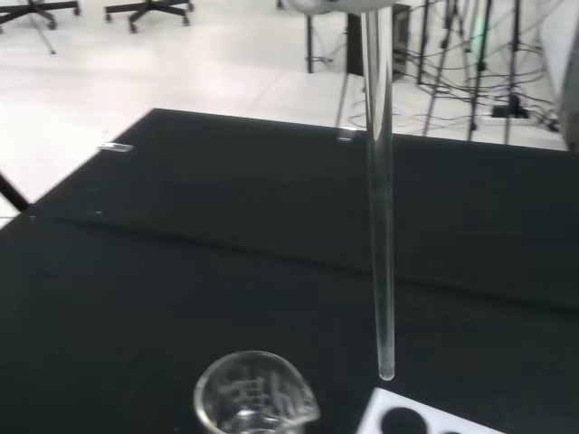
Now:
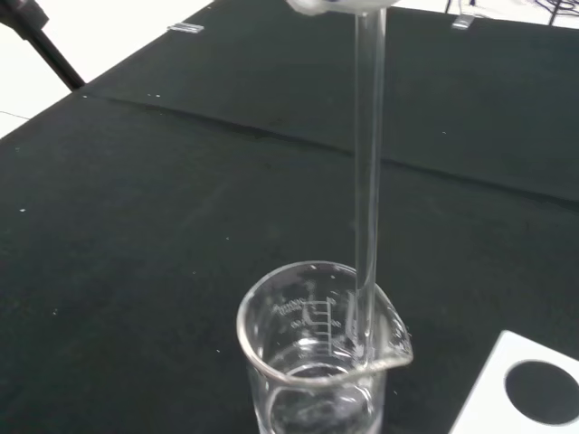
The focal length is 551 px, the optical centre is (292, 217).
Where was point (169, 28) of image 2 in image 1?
[101, 148]
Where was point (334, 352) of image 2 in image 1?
[266, 418]
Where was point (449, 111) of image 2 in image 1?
[341, 213]
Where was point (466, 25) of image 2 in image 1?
[349, 138]
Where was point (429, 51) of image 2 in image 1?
[323, 163]
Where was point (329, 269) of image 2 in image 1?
[257, 356]
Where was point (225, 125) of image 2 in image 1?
[161, 235]
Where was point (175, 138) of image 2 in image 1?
[119, 251]
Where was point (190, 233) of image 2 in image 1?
[141, 333]
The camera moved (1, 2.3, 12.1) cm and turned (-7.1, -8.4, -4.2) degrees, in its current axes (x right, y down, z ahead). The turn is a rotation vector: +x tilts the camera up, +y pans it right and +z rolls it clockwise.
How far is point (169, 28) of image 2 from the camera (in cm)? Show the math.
In image 1: (101, 148)
Lens distortion: small
Without the rotation = (101, 148) rotated by (7.1, 8.4, 4.2) degrees = (192, 70)
Disparity in y = 70 - 28 = 42 px
Pixels from centre = 70 - 217 = -147 px
Depth = (focal length · move down - pixels from centre · move ahead) / disparity = (551 · 2.3 - (-147) · 12.1) / 42 = (1267.3 - (-1778.7)) / 42 = 3046 / 42 = 72.5 cm
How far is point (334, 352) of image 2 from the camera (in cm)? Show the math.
In image 1: (266, 418)
Lens distortion: small
Without the rotation = (266, 418) rotated by (7.1, 8.4, 4.2) degrees = (335, 344)
Disparity in y = 344 - 352 = -8 px, too small to triangulate
Depth by eye ≈ 29.6 cm
